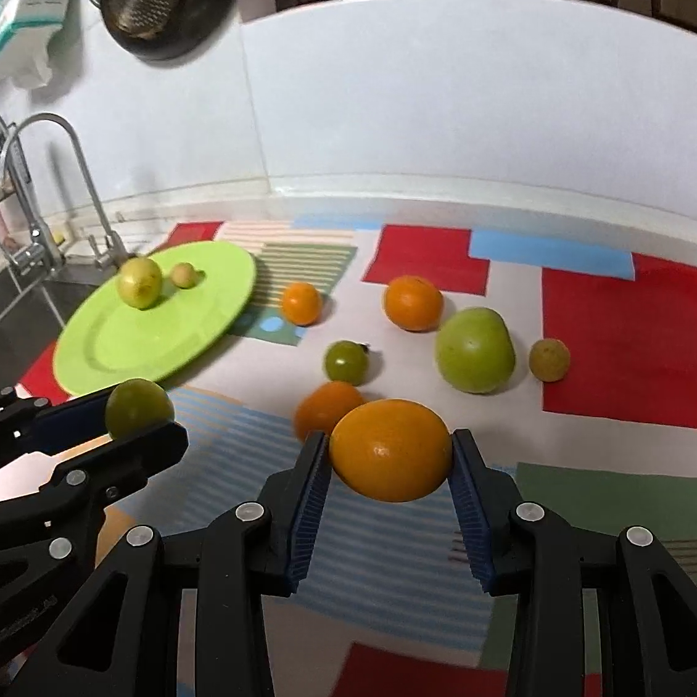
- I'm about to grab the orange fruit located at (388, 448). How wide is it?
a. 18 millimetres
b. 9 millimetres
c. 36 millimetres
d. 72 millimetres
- c.
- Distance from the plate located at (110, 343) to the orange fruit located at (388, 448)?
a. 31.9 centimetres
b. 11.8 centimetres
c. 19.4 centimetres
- a.
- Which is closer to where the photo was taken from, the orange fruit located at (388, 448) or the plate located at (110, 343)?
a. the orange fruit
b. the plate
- a.
